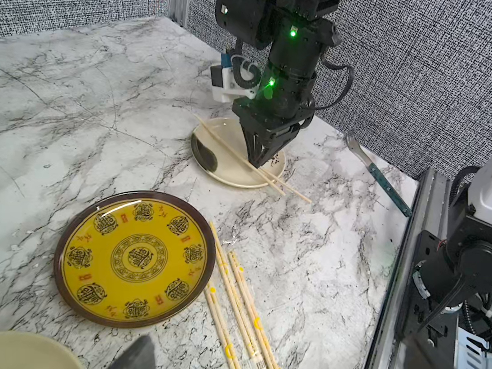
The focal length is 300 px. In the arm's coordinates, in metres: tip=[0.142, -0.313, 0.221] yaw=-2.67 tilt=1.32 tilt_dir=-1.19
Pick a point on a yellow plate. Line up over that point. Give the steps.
Yellow plate: pixel (134, 256)
Spot straight below the gripper: below the image
Offset right in the image ≈ -0.083 m
Offset up in the image ≈ 0.142 m
Image right, in the arm's axes = (cos(yaw), sin(yaw)) = (cos(-2.67), sin(-2.67)) = (-0.891, -0.454)
Image up, in the arm's axes = (-sin(yaw), cos(yaw)) = (0.454, -0.891)
Move = offset right × image right + offset up × image up = -0.083 × (-0.891, -0.454) + 0.142 × (0.454, -0.891) = (0.138, -0.089) m
New position = tip + move = (0.142, -0.313) + (0.138, -0.089) = (0.280, -0.402) m
Distance to move = √(0.138² + (-0.089)²) = 0.164 m
Lined up before the move (within 0.02 m)? 0.164 ≥ 0.02, so no
